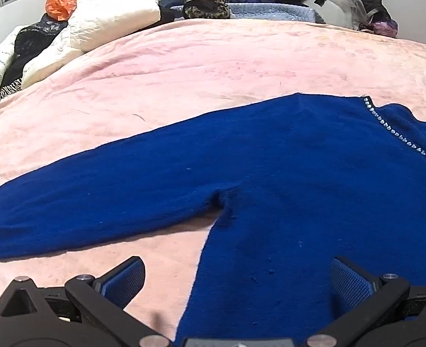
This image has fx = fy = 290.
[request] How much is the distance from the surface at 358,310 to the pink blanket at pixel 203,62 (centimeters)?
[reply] roughly 46.4 cm
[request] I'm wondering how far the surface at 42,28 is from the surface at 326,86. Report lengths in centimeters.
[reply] roughly 97.1 cm
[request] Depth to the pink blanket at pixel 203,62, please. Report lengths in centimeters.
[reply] roughly 46.5 cm
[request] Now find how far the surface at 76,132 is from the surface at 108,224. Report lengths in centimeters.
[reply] roughly 18.2 cm
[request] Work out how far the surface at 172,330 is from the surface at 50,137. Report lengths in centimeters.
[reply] roughly 30.5 cm
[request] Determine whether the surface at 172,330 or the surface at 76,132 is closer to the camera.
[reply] the surface at 172,330
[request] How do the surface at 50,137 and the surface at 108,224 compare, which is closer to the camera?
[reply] the surface at 108,224
